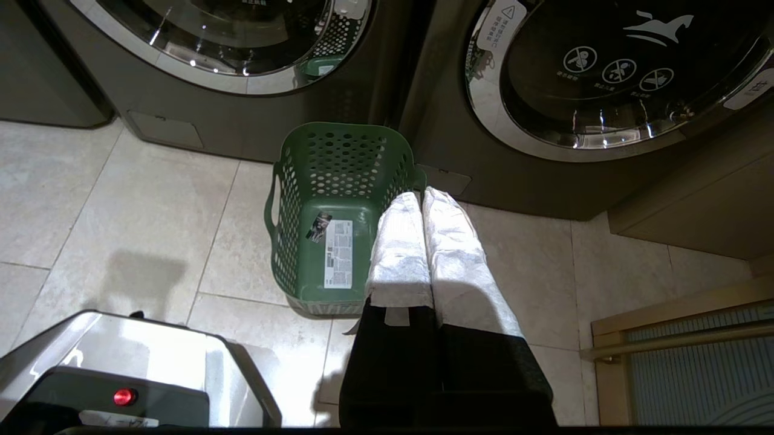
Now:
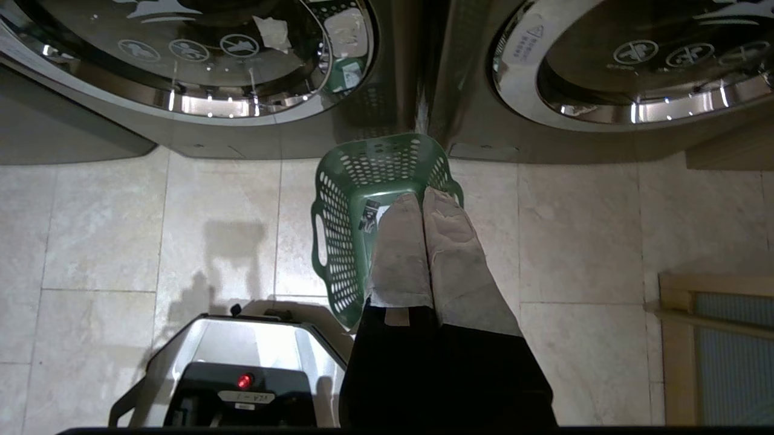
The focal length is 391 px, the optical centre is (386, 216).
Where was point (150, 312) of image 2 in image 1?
[32, 292]
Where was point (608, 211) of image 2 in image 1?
[545, 258]
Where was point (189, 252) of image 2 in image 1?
[109, 233]
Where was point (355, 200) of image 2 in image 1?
[307, 208]
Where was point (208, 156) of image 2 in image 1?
[165, 138]
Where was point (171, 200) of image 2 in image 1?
[106, 177]
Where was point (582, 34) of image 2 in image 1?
[543, 23]
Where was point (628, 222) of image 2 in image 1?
[563, 271]
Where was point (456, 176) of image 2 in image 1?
hidden
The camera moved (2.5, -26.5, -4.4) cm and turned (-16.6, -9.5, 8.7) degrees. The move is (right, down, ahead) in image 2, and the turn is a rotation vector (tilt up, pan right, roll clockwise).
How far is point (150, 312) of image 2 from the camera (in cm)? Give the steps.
Match in image 1: (32, 292)
Lens distortion: small
With the camera's turn undone = (32, 292) rotated by (16.6, 9.5, -8.7) degrees = (148, 216)
Disparity in y = 216 − 312 = -96 px
Pixels from centre = 216 − 216 = 0 px
Depth = (focal length × move down − pixels from centre × move ahead) ÷ disparity = (391 × (-26.5) − 0 × (-4.4)) ÷ (-96) = (-10361.5 − 0) ÷ (-96) = -10361.5 ÷ (-96) = 107.9 cm
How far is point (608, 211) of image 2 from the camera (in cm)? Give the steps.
Match in image 1: (545, 258)
Lens distortion: small
With the camera's turn undone = (545, 258) rotated by (16.6, 9.5, -8.7) degrees = (627, 110)
Disparity in y = 110 − 211 = -101 px
Pixels from centre = 110 − 216 = -106 px
Depth = (focal length × move down − pixels from centre × move ahead) ÷ disparity = (391 × (-26.5) − (-106) × (-4.4)) ÷ (-101) = (-10361.5 − 466.4) ÷ (-101) = -10827.9 ÷ (-101) = 107.2 cm
